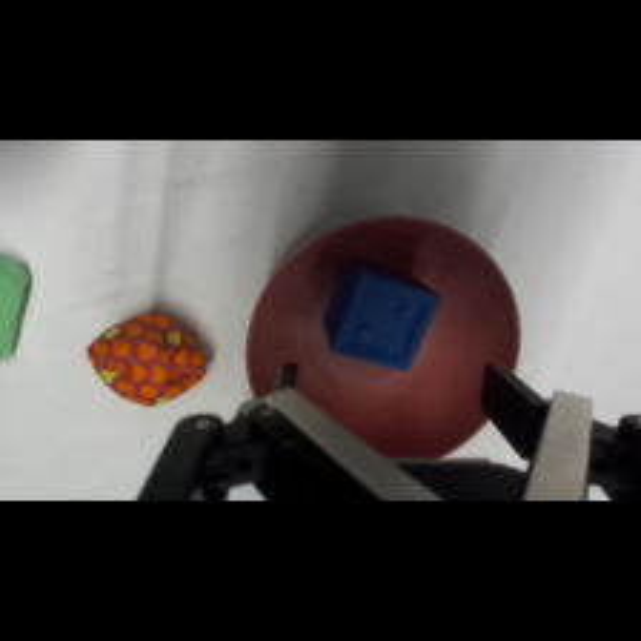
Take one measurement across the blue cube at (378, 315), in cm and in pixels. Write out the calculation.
Real size ~ 5.9 cm
Endpoints: (361, 360), (395, 275)
Size in pixels = sqrt((395 - 361)**2 + (360 - 275)**2) = 92 px
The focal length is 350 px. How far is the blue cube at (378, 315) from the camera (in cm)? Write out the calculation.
Distance = focal length * real size / size in pixels = 350 * 5.9 / 92 = 22.4 cm
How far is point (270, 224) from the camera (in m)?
0.252
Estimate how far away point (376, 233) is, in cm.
22.1
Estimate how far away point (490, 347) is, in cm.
24.2
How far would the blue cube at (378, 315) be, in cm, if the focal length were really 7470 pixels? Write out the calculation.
Distance = focal length * real size / size in pixels = 7470 * 5.9 / 92 = 479.1 cm
